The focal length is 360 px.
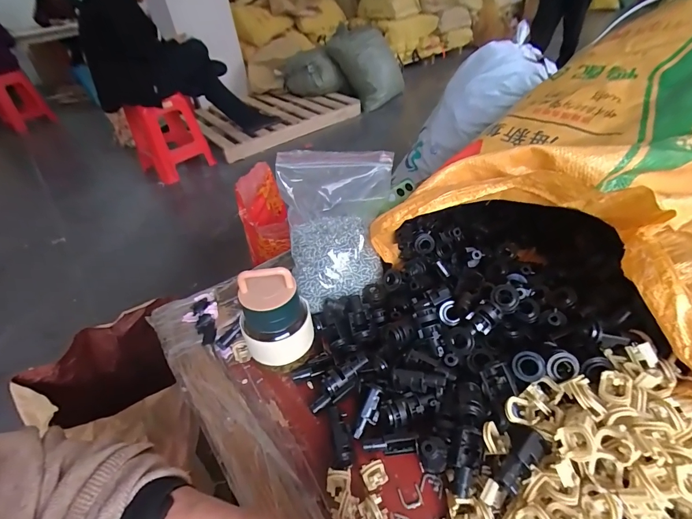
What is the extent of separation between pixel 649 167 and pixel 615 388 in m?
0.215

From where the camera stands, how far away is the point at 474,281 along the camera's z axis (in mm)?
395

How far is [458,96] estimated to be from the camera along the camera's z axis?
0.949 m

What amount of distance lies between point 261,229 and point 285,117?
2219mm

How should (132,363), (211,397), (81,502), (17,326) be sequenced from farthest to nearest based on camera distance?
(17,326) → (132,363) → (211,397) → (81,502)

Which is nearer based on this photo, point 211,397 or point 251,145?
point 211,397

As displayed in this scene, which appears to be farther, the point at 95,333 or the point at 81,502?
the point at 95,333

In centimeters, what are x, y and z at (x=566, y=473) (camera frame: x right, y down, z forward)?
(17.0, 16.5, 27.6)

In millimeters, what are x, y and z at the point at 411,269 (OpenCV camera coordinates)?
(80, 12, 435)

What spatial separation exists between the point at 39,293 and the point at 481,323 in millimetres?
2151

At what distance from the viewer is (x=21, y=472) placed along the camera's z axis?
241 mm

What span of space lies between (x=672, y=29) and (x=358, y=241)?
0.602 meters

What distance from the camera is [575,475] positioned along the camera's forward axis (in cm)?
27.5

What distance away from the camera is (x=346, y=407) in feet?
1.224

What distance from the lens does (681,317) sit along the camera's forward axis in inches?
11.35

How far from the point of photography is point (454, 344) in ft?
1.171

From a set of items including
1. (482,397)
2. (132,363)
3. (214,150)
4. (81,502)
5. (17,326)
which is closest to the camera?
(81,502)

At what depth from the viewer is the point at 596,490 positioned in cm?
26.7

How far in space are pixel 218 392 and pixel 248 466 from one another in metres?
0.088

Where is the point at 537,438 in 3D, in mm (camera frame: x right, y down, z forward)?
(157, 147, 293)

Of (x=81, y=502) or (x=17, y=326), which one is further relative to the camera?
(x=17, y=326)

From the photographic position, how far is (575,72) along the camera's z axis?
594mm

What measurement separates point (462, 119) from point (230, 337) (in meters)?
0.827
